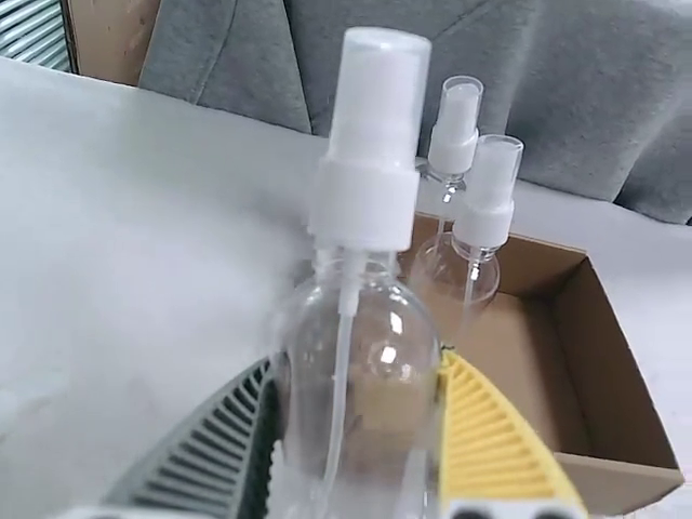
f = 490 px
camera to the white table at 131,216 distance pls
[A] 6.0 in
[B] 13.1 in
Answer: [B]
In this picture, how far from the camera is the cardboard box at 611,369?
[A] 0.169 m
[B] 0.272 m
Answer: [B]
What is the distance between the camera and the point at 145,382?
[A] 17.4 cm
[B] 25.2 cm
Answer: [B]
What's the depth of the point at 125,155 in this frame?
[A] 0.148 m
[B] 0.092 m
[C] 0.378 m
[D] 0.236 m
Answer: [C]
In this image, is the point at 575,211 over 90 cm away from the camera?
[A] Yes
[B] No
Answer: [B]
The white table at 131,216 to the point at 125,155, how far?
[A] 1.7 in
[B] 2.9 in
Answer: [B]
